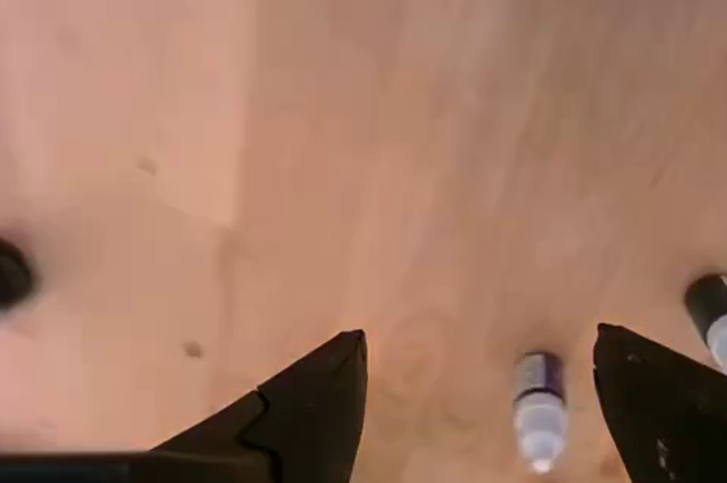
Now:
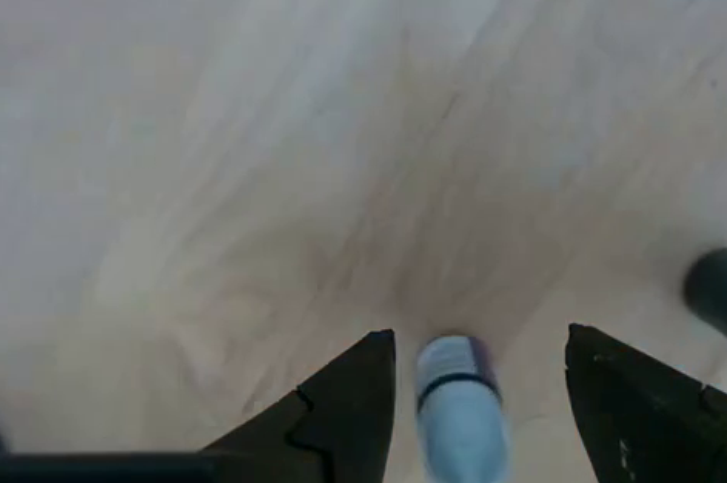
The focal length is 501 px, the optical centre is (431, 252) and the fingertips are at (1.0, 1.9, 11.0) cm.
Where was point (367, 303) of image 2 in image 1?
[477, 347]
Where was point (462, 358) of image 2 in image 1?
[536, 374]
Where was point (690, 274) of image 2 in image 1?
[690, 290]
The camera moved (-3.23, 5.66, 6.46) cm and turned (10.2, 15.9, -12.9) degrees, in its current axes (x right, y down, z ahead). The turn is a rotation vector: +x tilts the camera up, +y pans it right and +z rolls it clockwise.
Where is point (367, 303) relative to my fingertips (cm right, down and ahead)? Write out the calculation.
Match in image 1: (477, 347)
Lens distortion: small
Corrected for the turn = (477, 347) rotated by (-10.2, -15.9, 12.9) degrees = (301, 439)
Parallax in y = 439 - 303 = 136 px
Pixels from centre = 439 - 252 = 187 px
Depth = (focal length * move down - pixels from centre * move ahead) / parallax = (501 * 5.66 - 187 * 6.46) / 136 = (2835.66 - 1208.02) / 136 = 1627.64 / 136 = 12.0 cm
Right of the camera = (x - centre x) * depth / focal length = (367 - 431) * 12.0 / 501 = -1.5 cm
Down from the camera = (y - centre y) * depth / focal length = (303 - 252) * 12.0 / 501 = 1.2 cm
Offset = (right, down, depth) - fingertips = (-1.5, 1.2, 12.0) - (1.0, 1.9, 11.0) = (-2.5, -0.7, 1.0) cm
Between the fingers? maybe
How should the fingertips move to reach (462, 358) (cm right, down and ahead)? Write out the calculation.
Match in image 1: (536, 374)
Lens distortion: small
Corrected for the turn = (536, 374) rotated by (-10.2, -15.9, 12.9) degrees = (357, 477)
Parallax in y = 477 - 358 = 119 px
Pixels from centre = 477 - 252 = 225 px
Depth = (focal length * move down - pixels from centre * move ahead) / parallax = (501 * 5.66 - 225 * 6.46) / 119 = (2835.66 - 1453.5) / 119 = 1382.16 / 119 = 11.6 cm
Right of the camera = (x - centre x) * depth / focal length = (462 - 431) * 11.6 / 501 = 0.7 cm
Down from the camera = (y - centre y) * depth / focal length = (358 - 252) * 11.6 / 501 = 2.5 cm
Offset = (right, down, depth) - fingertips = (0.7, 2.5, 11.6) - (1.0, 1.9, 11.0) = (-0.3, 0.6, 0.6) cm
Between the fingers? maybe
